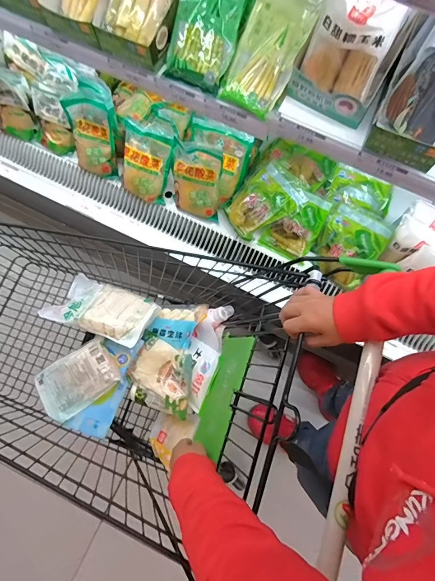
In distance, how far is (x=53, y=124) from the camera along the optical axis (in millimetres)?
1031

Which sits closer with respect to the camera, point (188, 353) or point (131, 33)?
point (131, 33)

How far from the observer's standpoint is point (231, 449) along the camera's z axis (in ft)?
3.421

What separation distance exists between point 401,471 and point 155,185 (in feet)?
2.949

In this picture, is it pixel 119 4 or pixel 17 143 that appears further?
pixel 17 143

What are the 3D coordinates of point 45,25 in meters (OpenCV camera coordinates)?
(-0.372, -0.574, 0.763)

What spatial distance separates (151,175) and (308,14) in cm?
51.9

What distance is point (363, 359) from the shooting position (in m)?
0.489

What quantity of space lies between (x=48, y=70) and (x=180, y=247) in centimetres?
61.2

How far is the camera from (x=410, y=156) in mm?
631

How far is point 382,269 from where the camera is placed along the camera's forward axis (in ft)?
1.701

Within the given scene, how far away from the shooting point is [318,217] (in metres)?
0.960

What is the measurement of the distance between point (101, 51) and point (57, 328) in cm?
67.4

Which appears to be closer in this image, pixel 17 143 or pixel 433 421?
pixel 433 421

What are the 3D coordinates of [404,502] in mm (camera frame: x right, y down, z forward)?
(139, 157, 259)

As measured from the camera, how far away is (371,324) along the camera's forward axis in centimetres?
45.9

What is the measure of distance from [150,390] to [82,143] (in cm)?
72.2

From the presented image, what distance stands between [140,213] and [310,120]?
56.3 cm

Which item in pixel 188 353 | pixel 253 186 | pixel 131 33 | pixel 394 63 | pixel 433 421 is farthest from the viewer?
pixel 253 186

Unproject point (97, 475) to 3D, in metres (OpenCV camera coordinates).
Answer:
(-0.227, 0.352, 0.674)

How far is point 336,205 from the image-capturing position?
933 millimetres

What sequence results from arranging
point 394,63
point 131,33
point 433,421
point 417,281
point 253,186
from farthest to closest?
point 253,186
point 131,33
point 394,63
point 417,281
point 433,421

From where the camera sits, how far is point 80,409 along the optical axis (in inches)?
33.68
